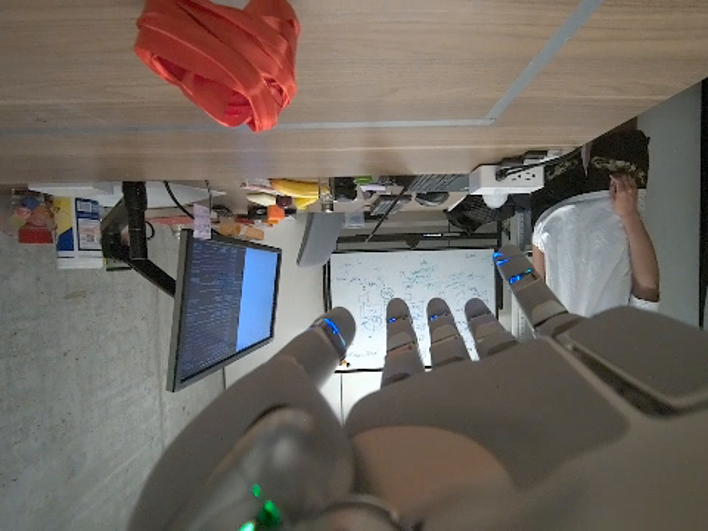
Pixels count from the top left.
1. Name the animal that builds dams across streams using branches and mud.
The beaver.
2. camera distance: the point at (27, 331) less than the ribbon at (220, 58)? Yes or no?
no
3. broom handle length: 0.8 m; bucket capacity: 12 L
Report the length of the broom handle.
0.8 m
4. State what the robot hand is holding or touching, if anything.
The robot hand is open and isn't holding anything.
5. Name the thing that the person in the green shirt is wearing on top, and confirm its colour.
A shirt, but it's white, not green.
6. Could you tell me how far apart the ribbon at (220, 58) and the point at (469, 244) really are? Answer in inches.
around 89.3 inches
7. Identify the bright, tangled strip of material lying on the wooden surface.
It is a bundle of red-orange ribbon or fabric strap.
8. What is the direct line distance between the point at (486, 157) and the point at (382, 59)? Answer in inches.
around 14.8 inches
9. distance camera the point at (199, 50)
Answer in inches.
around 8.4 inches
